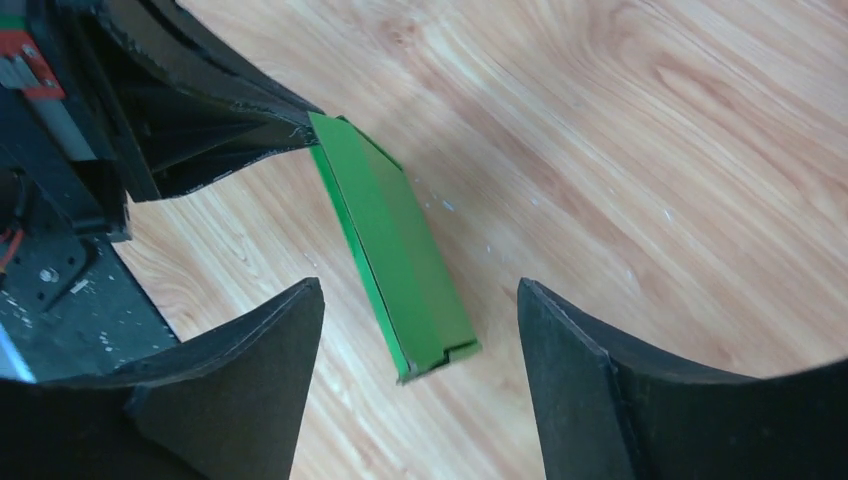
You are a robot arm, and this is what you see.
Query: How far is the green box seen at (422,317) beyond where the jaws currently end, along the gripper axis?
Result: 0.7 centimetres
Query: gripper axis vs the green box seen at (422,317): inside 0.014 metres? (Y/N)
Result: N
